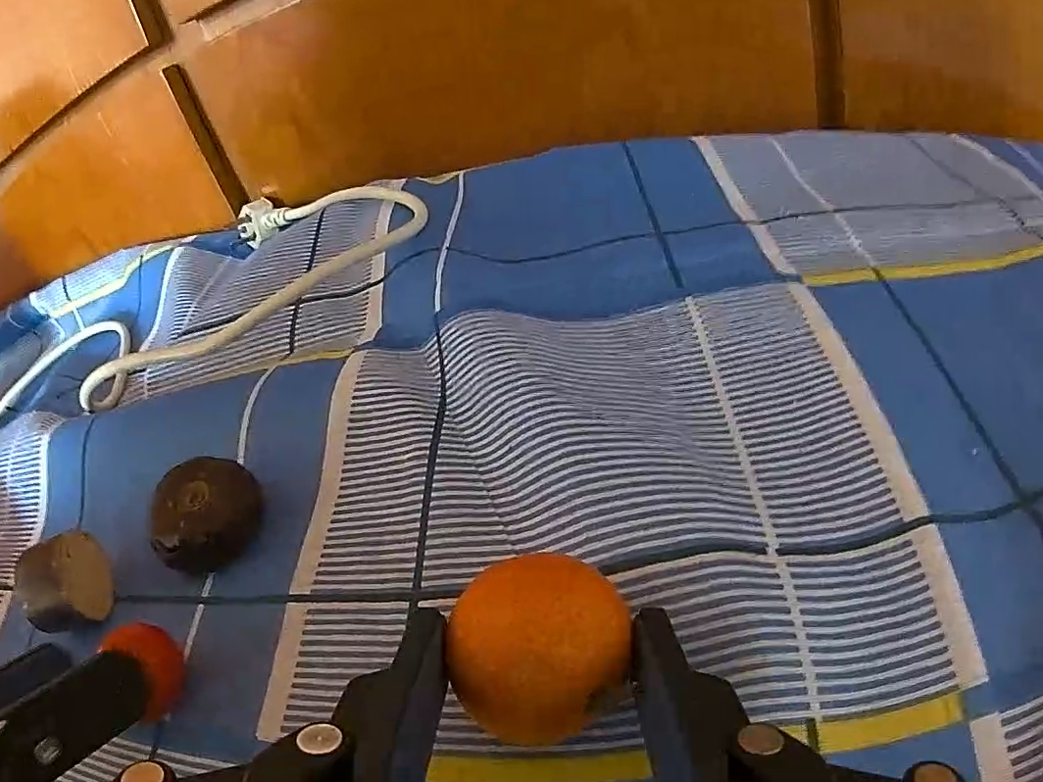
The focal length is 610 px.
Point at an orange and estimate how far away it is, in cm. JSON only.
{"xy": [537, 630], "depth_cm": 10.0}
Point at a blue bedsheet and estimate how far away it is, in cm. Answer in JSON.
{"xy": [956, 440], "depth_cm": 13.8}
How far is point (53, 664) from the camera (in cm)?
12.5
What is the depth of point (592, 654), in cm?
10.1
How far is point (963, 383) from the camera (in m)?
0.15
